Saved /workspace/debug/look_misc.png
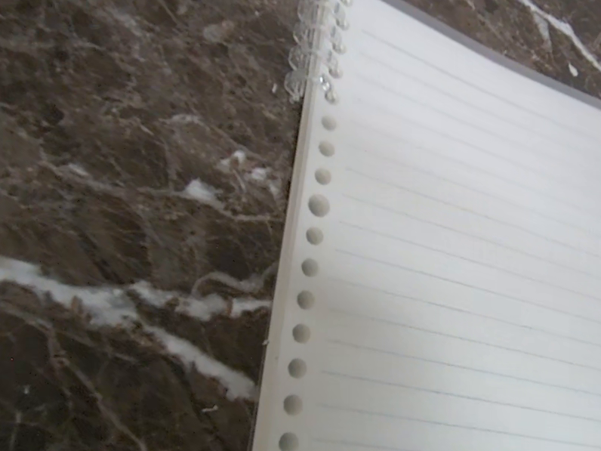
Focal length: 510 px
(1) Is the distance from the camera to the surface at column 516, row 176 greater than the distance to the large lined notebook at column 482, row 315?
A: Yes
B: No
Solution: A
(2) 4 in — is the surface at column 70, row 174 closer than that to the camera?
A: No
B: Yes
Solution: A
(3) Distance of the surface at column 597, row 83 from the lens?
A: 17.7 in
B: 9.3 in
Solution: B
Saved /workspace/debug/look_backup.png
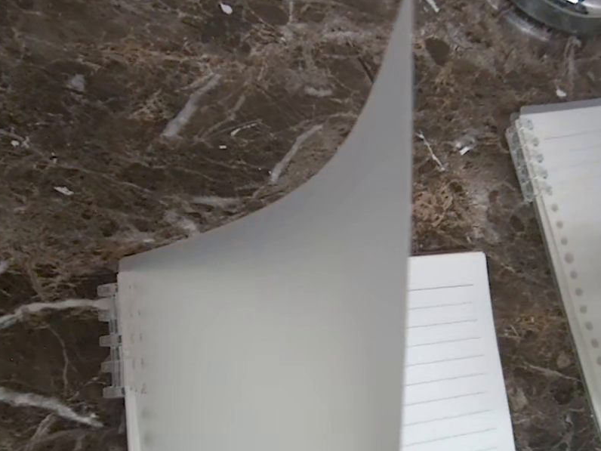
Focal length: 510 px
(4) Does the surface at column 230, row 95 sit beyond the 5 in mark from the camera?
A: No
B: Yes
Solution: B
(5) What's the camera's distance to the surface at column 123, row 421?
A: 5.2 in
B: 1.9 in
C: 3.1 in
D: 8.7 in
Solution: D
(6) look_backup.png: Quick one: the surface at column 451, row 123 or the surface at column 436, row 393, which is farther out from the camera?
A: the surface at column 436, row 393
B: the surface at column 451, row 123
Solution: B
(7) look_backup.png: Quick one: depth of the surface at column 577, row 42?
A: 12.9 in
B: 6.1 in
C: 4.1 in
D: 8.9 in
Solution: A
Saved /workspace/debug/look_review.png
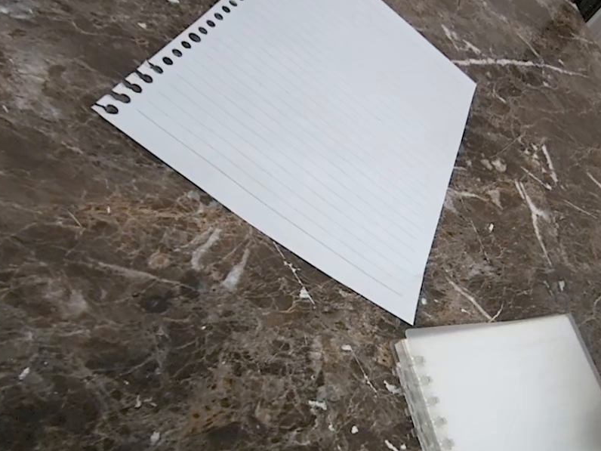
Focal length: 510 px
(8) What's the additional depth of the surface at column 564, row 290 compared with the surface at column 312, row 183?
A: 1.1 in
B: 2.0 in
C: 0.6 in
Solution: B
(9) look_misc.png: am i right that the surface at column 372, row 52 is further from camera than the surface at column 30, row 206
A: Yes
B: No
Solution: A
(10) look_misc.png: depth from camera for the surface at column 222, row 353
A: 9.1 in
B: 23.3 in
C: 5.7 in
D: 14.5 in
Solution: C
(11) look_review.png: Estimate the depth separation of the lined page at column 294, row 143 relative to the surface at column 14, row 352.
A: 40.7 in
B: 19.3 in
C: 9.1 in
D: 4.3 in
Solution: D
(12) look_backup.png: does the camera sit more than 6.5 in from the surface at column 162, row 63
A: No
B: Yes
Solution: B
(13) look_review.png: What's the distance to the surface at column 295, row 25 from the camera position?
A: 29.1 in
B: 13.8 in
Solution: B
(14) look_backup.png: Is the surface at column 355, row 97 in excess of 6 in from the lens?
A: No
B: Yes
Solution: B
